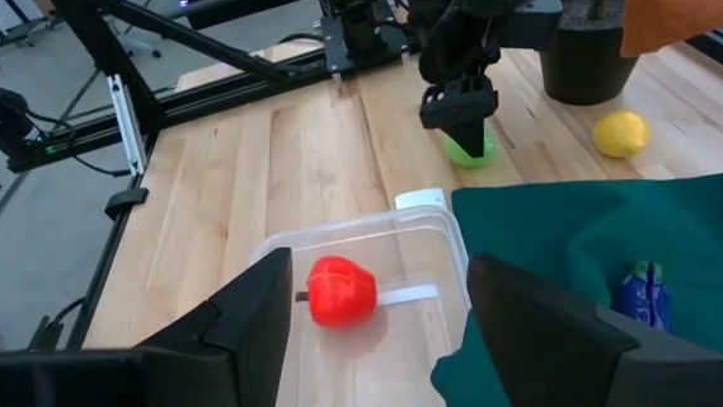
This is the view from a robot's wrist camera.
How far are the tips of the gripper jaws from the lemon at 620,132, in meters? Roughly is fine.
Approximately 0.38 meters
